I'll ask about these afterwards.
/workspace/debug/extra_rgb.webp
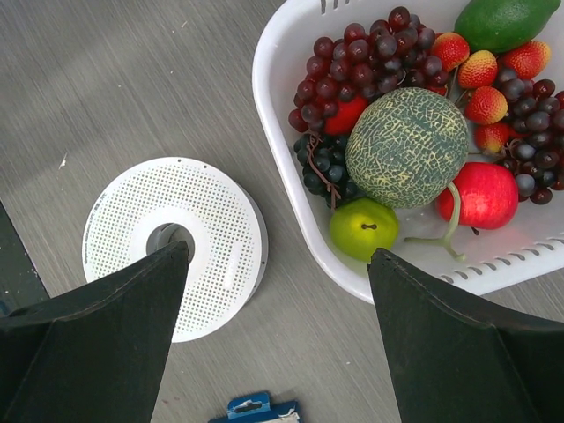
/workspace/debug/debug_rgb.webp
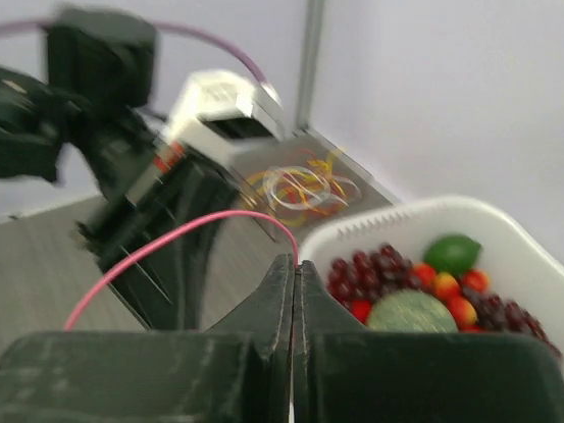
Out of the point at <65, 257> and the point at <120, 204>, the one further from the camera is the point at <65, 257>.
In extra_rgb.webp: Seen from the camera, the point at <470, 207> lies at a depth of 34.6 centimeters.
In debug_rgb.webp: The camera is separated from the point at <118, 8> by 65.6 centimeters.
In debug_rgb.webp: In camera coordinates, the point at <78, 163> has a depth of 76.3 centimeters.
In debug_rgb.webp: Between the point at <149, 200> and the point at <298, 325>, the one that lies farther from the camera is the point at <149, 200>.
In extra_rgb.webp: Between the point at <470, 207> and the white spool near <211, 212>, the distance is 26.6 centimeters.
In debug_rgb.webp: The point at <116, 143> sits 28.9 centimeters from the camera.
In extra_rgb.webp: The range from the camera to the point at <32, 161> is 45.8 centimeters.
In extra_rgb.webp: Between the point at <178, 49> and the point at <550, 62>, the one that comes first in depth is the point at <550, 62>.
